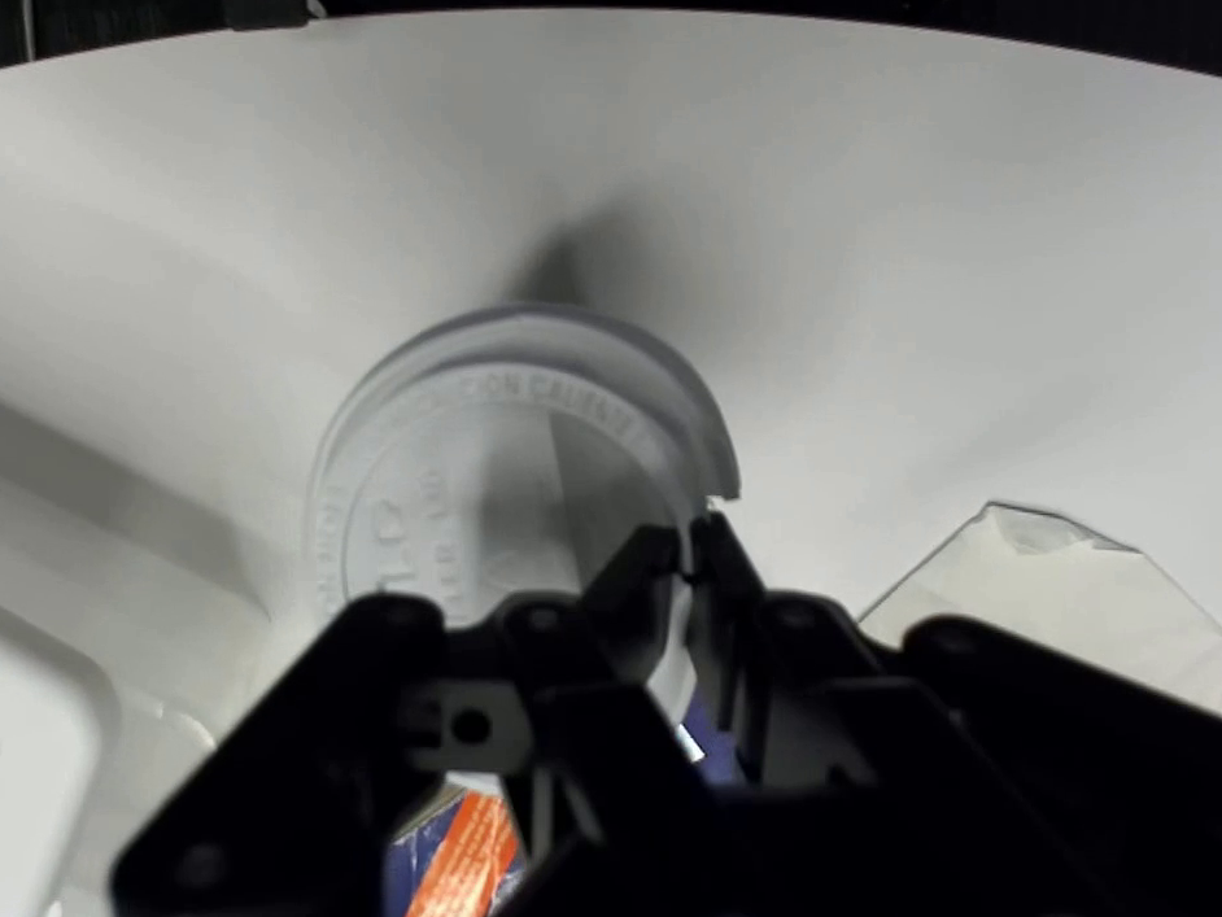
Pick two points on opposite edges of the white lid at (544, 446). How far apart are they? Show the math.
True size ~ 8.8 cm
Opposite edges: (306, 517), (710, 397)
Size in pixels = sqrt((710 - 306)**2 + (517 - 397)**2) = 421 px
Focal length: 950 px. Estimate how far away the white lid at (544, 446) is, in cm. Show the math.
Distance from the camera = focal length * true size / size in pixels = 950 * 8.8 / 421 = 19.9 cm
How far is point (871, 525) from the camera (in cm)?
33.2
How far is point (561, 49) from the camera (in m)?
0.311
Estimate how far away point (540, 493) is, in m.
0.191
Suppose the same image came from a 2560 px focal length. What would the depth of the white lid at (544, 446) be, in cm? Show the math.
Distance from the camera = focal length * true size / size in pixels = 2560 * 8.8 / 421 = 53.5 cm
